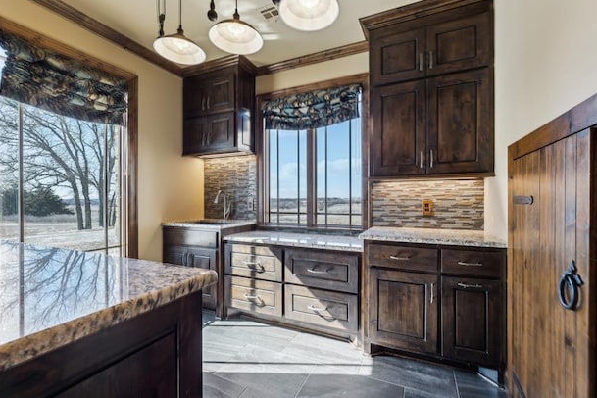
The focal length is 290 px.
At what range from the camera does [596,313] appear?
36.5 inches

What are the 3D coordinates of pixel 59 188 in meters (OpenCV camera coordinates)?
(-2.06, -0.09, 2.50)

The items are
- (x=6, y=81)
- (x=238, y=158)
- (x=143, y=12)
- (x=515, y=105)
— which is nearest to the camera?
(x=515, y=105)

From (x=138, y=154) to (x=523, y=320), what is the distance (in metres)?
3.49

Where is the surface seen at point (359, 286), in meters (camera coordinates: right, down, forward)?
(0.51, 0.73, 2.37)

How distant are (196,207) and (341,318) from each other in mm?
2414

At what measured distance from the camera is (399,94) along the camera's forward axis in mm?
2457

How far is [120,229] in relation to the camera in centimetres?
299

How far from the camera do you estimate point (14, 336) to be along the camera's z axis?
451 millimetres

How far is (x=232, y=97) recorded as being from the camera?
327 cm

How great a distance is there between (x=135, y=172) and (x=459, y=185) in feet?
10.5

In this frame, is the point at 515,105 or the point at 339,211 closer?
the point at 515,105

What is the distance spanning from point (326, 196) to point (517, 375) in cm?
212

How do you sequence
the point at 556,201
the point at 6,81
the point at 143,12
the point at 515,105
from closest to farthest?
the point at 556,201 < the point at 515,105 < the point at 6,81 < the point at 143,12

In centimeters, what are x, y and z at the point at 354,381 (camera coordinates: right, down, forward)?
(39, 126, 197)

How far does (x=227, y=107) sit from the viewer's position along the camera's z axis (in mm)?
3291

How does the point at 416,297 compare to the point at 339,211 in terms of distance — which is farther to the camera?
the point at 339,211

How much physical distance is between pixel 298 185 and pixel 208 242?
1.18 metres

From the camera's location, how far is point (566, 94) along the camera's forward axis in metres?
1.17

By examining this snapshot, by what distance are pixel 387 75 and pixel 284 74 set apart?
1.36m

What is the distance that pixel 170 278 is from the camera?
762mm

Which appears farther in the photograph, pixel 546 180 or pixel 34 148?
pixel 34 148

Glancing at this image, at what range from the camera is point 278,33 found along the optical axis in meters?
2.78
